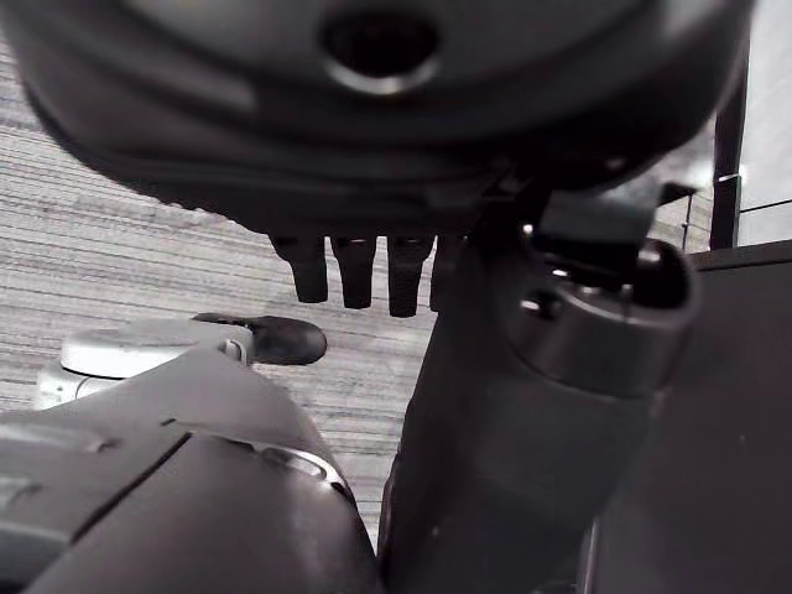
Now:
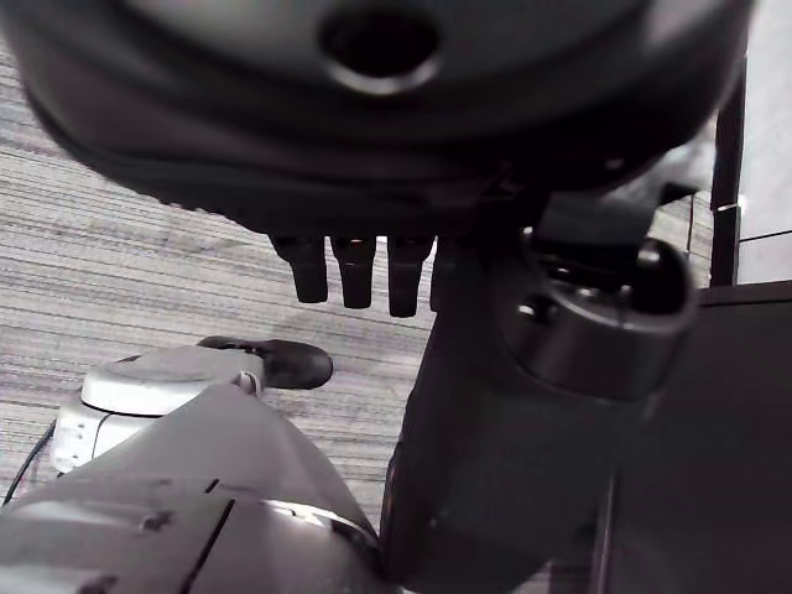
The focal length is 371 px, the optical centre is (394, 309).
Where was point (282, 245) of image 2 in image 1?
on the gripper
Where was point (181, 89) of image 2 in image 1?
on the gripper
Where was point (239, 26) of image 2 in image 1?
on the gripper
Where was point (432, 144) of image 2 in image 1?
on the gripper
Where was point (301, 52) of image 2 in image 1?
on the gripper
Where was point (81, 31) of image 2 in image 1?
on the gripper
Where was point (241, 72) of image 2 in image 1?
on the gripper
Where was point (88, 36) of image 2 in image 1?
on the gripper
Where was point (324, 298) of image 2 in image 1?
on the gripper
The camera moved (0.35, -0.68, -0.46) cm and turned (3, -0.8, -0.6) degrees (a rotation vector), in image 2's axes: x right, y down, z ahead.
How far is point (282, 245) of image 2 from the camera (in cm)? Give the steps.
Same point in image 1: it moves with the camera, so can't triangulate
Depth by eye ~ 5.8 cm
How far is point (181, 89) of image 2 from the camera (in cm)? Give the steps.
Same point in image 1: it moves with the camera, so can't triangulate
Depth by eye ~ 4.3 cm
